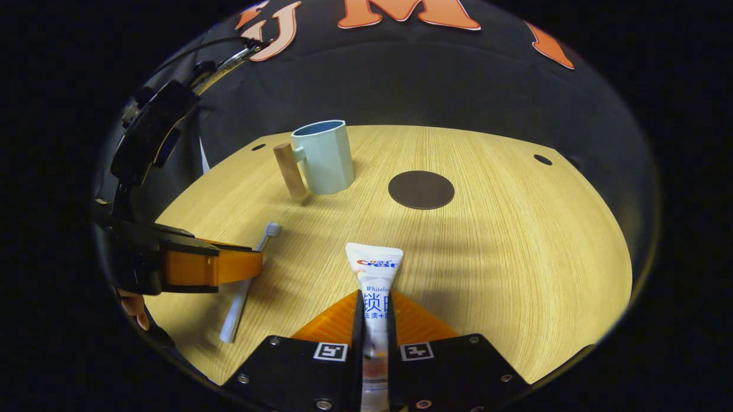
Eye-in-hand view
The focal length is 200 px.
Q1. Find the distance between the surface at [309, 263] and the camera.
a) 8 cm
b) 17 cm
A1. b

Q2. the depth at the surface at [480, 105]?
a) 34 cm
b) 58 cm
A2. a

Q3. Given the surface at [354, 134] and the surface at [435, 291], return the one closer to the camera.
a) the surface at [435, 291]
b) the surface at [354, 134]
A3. a

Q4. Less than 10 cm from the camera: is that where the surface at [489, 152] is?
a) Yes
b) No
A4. b

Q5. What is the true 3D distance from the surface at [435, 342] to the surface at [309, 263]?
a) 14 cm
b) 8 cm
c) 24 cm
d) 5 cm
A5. a

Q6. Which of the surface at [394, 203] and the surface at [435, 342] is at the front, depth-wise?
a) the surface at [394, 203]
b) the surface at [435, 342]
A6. b

